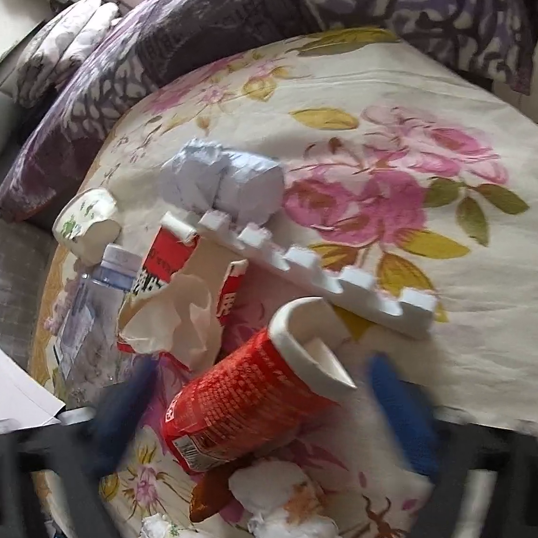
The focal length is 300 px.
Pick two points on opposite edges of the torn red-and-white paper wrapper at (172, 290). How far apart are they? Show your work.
Actual size ≈ 5.3 cm
Edges: (137, 279), (230, 310)
Size in the image = √((230 − 137)² + (310 − 279)²) = 98 px
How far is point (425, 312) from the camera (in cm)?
10.5
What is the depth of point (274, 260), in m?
0.147
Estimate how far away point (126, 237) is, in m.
0.262
